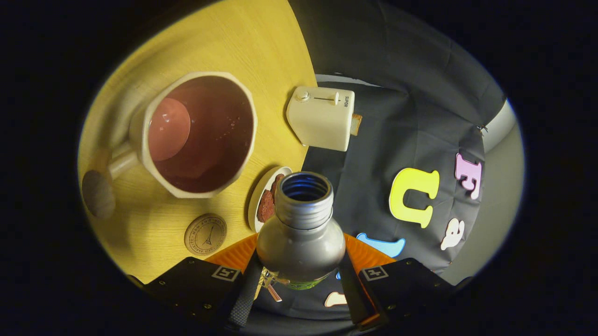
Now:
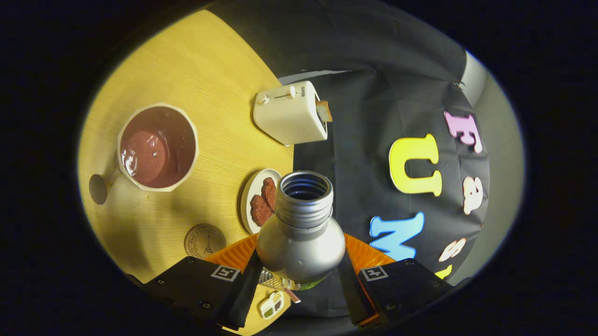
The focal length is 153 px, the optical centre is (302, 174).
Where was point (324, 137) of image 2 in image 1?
[345, 149]
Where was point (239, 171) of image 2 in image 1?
[258, 163]
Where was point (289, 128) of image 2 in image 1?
[317, 132]
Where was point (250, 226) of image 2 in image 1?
[255, 220]
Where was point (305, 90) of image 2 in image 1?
[349, 100]
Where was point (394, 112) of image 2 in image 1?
[411, 140]
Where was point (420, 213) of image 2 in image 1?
[402, 240]
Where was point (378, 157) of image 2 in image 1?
[383, 179]
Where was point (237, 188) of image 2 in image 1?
[252, 180]
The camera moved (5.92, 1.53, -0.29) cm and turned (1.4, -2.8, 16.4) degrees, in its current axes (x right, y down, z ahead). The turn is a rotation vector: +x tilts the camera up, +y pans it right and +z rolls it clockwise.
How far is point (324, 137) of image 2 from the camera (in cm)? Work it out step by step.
In image 1: (345, 149)
Lens distortion: too large to triangulate
Estimated depth: about 46.0 cm
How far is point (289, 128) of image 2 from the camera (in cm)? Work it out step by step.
In image 1: (317, 132)
Lens distortion: too large to triangulate
Estimated depth: about 39.5 cm
